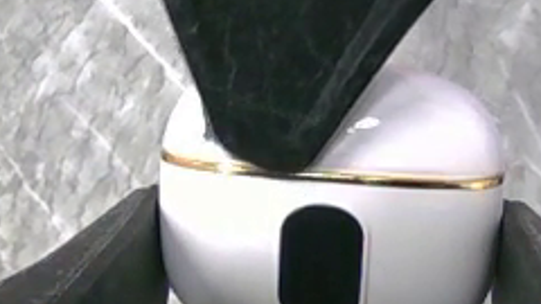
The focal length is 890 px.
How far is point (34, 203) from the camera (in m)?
0.36
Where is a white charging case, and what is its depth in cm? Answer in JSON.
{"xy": [364, 248], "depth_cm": 12.7}
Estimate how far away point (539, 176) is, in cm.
32.9
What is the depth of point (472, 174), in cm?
12.7
